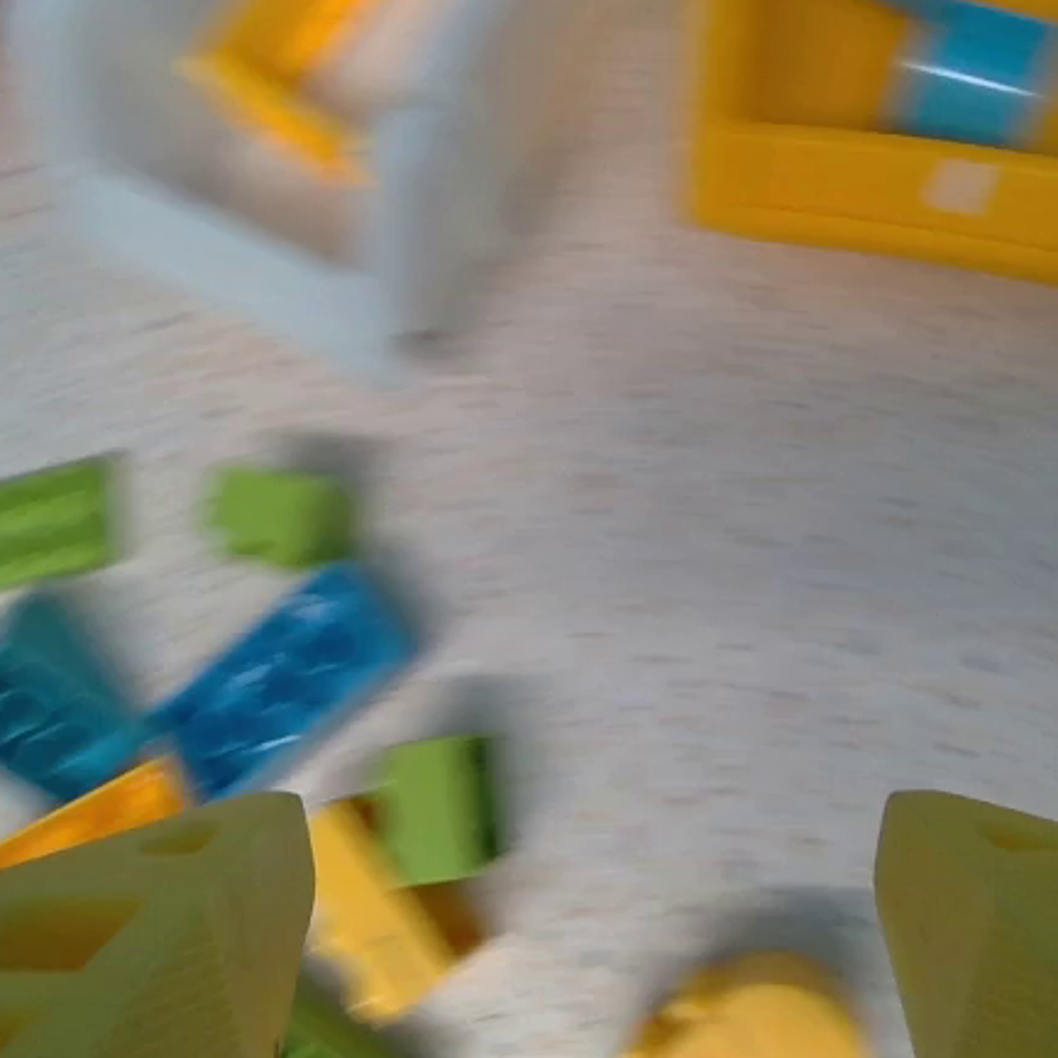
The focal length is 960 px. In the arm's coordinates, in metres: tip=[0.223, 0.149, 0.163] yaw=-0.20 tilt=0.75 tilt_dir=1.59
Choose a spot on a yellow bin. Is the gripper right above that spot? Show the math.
Yellow bin: at (941, 196)
Going straight down, the gripper lands at: (716, 784)
Gap right in the image ≈ 0.061 m
Gap up in the image ≈ 0.131 m
Image right, in the arm's axes = (cos(yaw), sin(yaw)) = (cos(-0.20), sin(-0.20)) = (0.980, -0.199)
Image up, in the arm's axes = (-sin(yaw), cos(yaw)) = (0.199, 0.980)
Move = gap right * image right + gap up * image up = 0.061 * (0.980, -0.199) + 0.131 * (0.199, 0.980) = (0.086, 0.116) m
Target = tip + move = (0.223, 0.149) + (0.086, 0.116) = (0.309, 0.265) m
Distance to move = sqrt(0.086^2 + 0.116^2) = 0.144 m
Lined up (within 0.02 m)? 0.144 >= 0.02, so no
